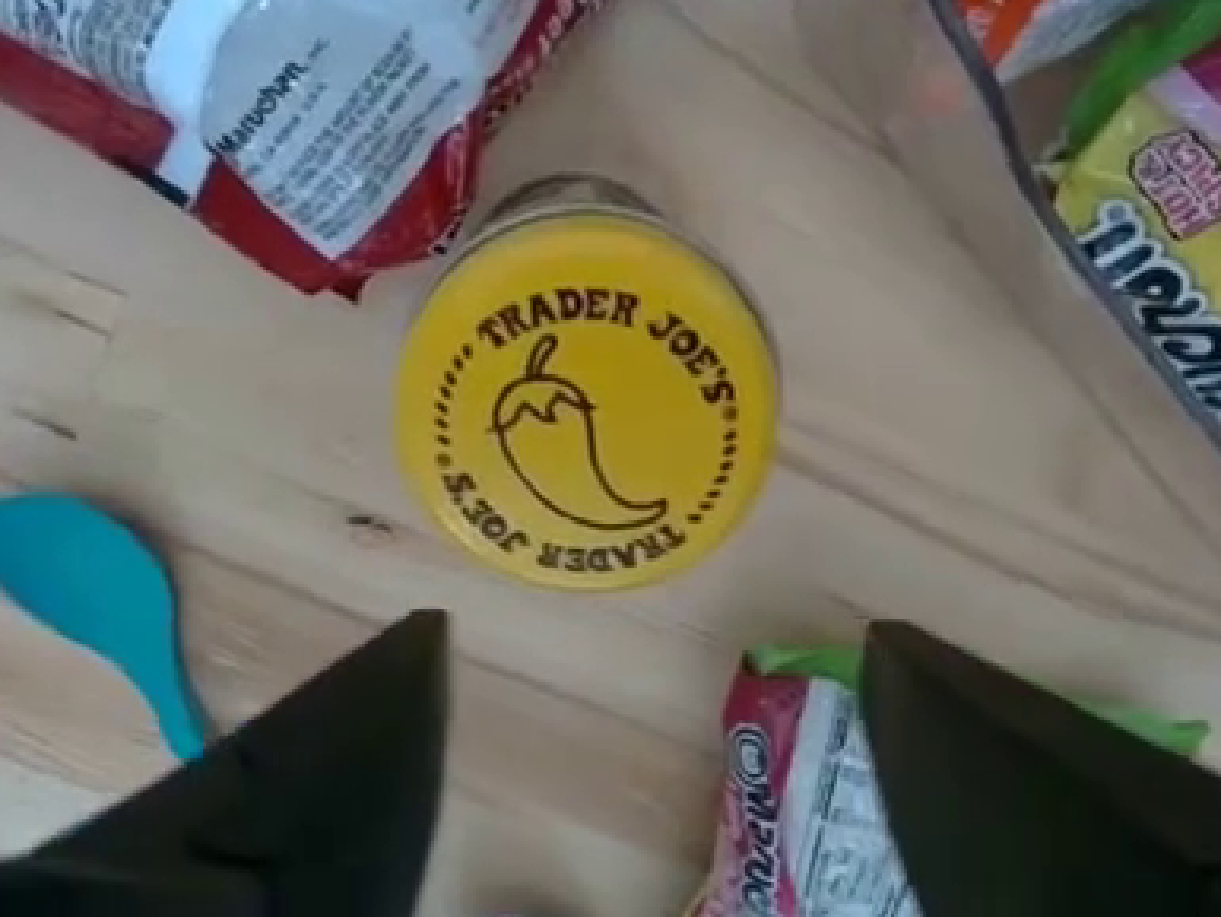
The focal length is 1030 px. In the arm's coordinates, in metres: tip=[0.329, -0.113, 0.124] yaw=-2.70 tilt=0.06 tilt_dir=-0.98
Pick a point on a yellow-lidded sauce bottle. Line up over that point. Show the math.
Yellow-lidded sauce bottle: at (588, 433)
Spot straight below the gripper: (649, 569)
Offset right in the image ≈ -0.008 m
Offset up in the image ≈ 0.019 m
Image right, in the arm's axes = (cos(yaw), sin(yaw)) = (cos(-2.70), sin(-2.70)) = (-0.904, -0.427)
Image up, in the arm's axes = (-sin(yaw), cos(yaw)) = (0.427, -0.904)
Move = offset right × image right + offset up × image up = -0.008 × (-0.904, -0.427) + 0.019 × (0.427, -0.904) = (0.015, -0.014) m
New position = tip + move = (0.329, -0.113) + (0.015, -0.014) = (0.344, -0.127) m
Distance to move = √(0.015² + (-0.014)²) = 0.021 m
Lined up already (within 0.02 m)? 0.021 ≥ 0.02, so no
